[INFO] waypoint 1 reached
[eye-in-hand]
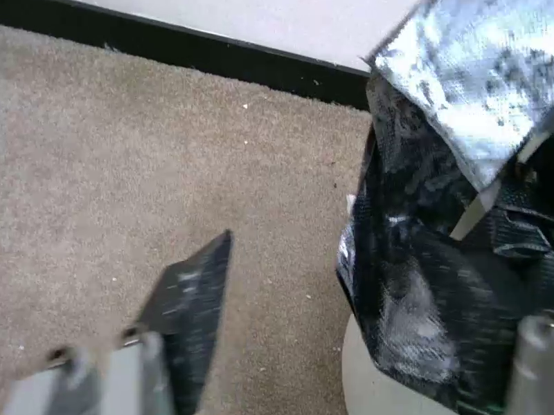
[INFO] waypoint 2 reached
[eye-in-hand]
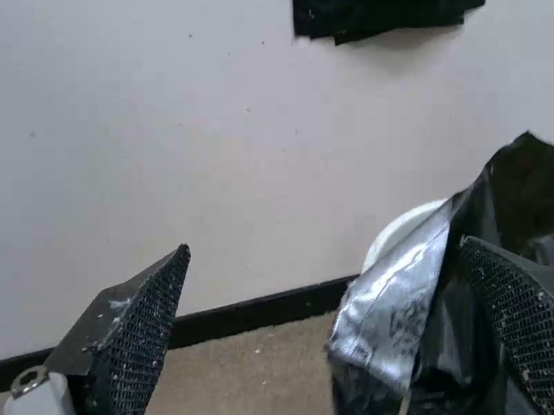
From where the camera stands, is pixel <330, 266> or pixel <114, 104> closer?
pixel <114, 104>
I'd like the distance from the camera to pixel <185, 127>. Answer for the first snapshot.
51.1cm
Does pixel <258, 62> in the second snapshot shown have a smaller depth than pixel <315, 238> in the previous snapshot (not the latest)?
no
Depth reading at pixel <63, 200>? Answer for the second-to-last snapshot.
41.9cm
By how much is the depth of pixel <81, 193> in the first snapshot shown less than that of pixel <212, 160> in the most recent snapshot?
14.8cm
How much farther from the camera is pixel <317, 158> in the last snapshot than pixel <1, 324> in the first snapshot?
24.4cm
